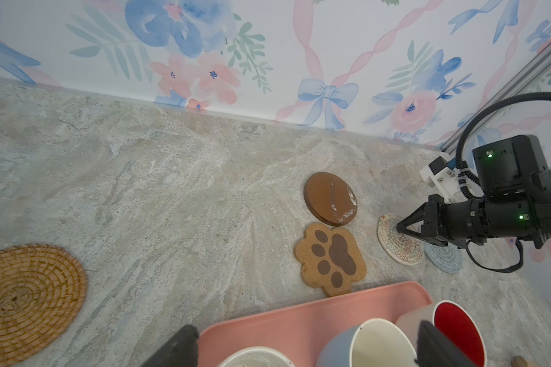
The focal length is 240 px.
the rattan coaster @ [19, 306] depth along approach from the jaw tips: 9.7 centimeters
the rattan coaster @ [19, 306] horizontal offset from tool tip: 26.8 centimeters left
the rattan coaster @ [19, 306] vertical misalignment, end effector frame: 10.1 centimeters down
